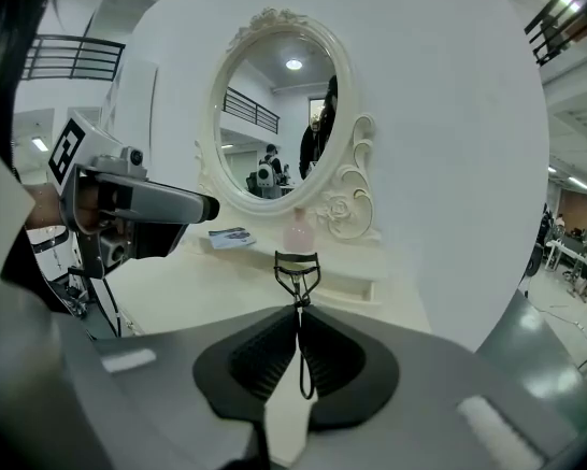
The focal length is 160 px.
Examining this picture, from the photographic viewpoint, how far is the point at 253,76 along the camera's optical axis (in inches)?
110.91

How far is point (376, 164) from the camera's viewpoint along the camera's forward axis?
1.080 feet

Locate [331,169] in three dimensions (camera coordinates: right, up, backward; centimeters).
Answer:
(9.2, 15.9, -36.9)

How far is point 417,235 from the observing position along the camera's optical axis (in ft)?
1.125

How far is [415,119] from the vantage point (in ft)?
0.856

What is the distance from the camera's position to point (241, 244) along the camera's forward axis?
1.334 feet

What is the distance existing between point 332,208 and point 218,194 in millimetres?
416

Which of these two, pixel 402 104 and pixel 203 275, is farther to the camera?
pixel 203 275

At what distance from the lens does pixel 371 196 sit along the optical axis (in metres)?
0.357

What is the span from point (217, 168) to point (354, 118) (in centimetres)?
47.3

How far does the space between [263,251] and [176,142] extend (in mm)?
768

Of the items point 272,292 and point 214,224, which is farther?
point 214,224

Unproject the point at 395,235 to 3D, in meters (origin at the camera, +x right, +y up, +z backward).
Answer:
(0.253, -0.002, -0.365)

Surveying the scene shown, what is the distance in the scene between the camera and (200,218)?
0.404ft

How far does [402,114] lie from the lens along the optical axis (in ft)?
0.878

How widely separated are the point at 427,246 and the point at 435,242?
2.5 centimetres

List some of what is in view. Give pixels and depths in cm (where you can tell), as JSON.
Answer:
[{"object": "small open drawer", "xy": [348, 290], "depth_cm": 31.9}, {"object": "curler", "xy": [296, 270]}]

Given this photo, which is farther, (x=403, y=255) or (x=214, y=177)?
(x=214, y=177)
